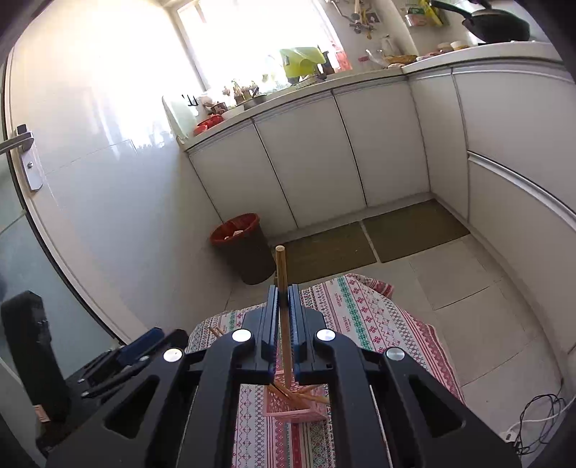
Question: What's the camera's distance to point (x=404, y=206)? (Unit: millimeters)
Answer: 1129 mm

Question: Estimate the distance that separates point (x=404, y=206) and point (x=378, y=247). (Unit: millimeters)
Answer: 357 mm

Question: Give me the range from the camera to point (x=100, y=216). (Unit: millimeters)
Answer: 491 mm

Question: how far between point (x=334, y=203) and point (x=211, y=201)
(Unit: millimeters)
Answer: 676 mm

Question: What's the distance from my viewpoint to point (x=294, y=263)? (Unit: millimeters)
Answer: 1137 mm

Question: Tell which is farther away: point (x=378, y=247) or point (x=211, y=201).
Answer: point (x=211, y=201)

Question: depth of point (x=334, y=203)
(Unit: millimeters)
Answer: 1151 mm

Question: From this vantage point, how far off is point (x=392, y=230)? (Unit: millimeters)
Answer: 1038 mm

